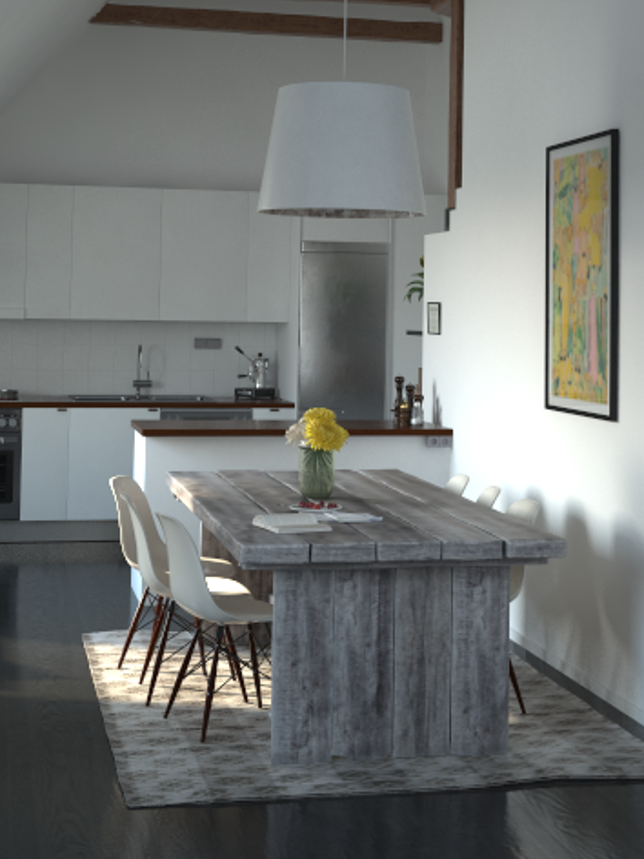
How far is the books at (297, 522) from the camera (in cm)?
570.7
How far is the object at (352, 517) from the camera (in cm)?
597.2
